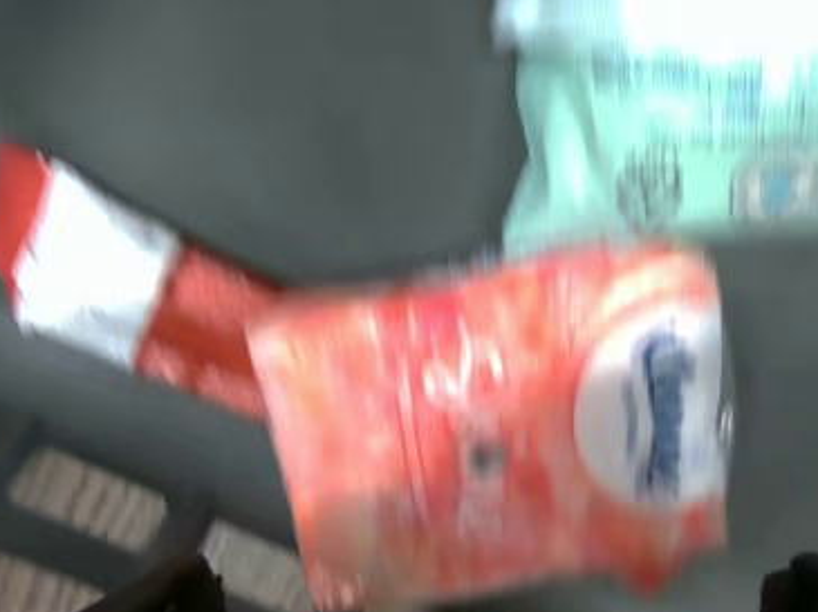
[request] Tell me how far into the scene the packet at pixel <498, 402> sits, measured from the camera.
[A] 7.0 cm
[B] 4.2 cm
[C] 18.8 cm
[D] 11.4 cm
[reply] D
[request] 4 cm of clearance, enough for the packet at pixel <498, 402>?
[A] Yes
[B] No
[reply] B
